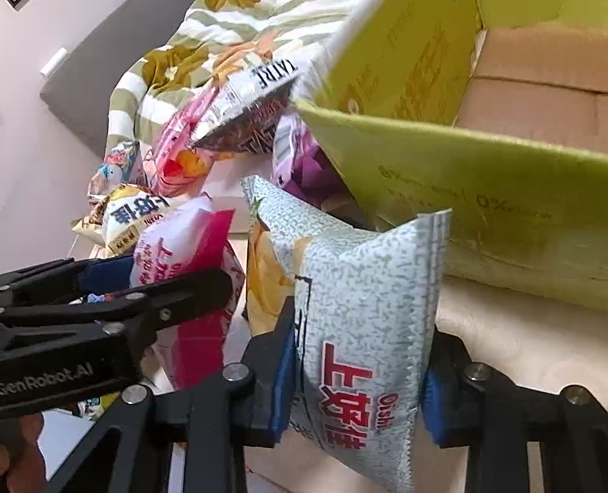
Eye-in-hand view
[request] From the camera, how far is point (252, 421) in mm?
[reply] 71 mm
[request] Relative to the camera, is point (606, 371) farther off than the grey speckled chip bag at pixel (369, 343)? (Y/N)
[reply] Y
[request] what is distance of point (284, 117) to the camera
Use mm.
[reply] 215 mm
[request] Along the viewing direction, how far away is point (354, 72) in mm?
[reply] 132 mm
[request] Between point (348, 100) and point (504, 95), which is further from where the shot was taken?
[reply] Point (504, 95)
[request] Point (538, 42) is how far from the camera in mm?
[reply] 195 mm
